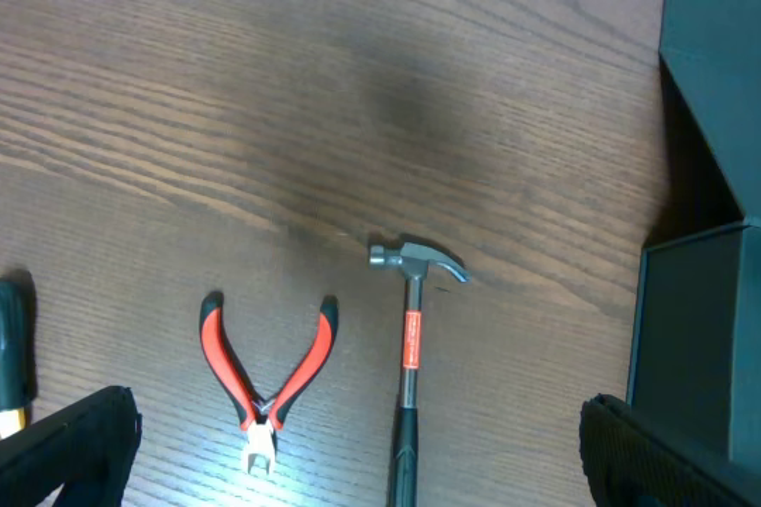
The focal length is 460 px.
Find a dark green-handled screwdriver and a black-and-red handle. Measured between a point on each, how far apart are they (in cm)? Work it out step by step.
Dark green-handled screwdriver: at (3, 304), depth ≈ 26.2 cm
Black-and-red handle: at (313, 361), depth ≈ 28.0 cm
Offset in the image plane ≈ 18.1 cm
Depth offset = 28.0 - 26.2 = 1.8 cm
Straight-line distance = sqrt(offset in the image plane^2 + depth offset^2) = sqrt(18.1^2 + 1.8^2) = 18.2 cm
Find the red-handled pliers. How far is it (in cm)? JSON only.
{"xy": [261, 413], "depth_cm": 27.6}
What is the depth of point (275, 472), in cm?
27.6
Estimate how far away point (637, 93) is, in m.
0.346
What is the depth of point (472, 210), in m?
0.317
